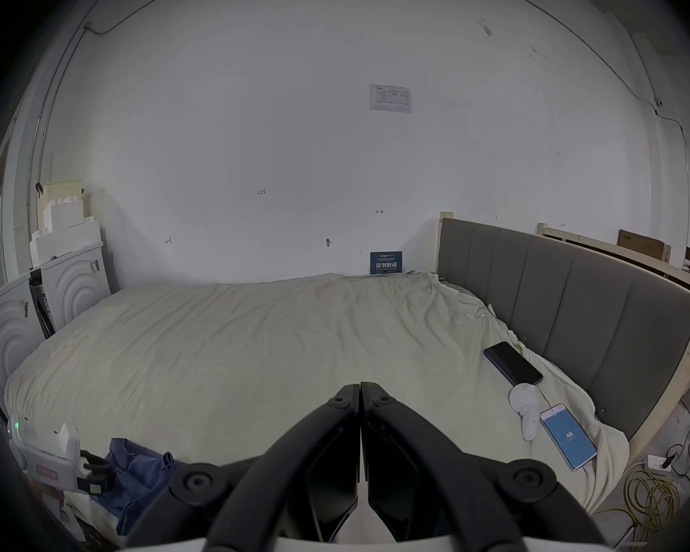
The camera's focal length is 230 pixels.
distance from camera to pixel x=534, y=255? Around 477 mm.
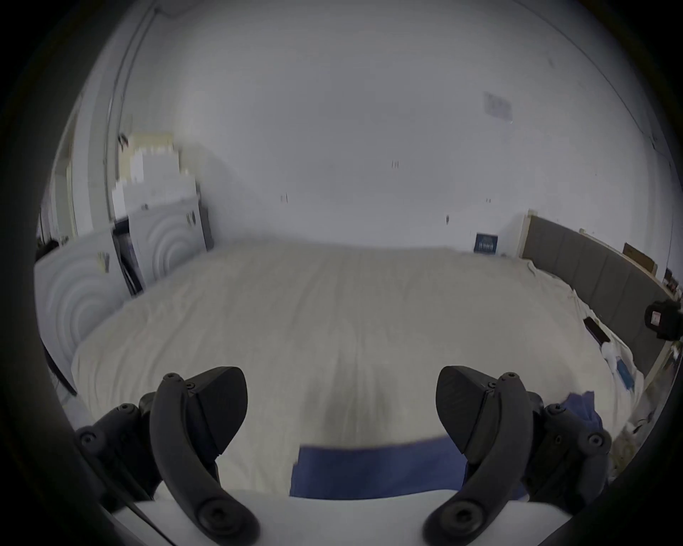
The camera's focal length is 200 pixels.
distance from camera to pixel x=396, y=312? Around 555 mm.
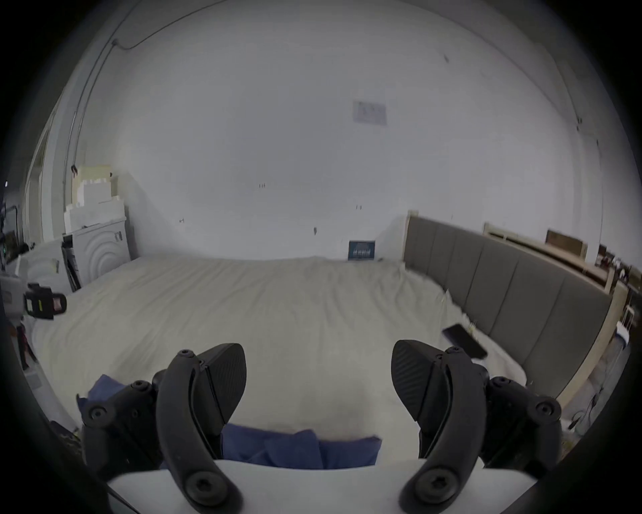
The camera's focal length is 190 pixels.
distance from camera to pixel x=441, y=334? Around 486 mm.
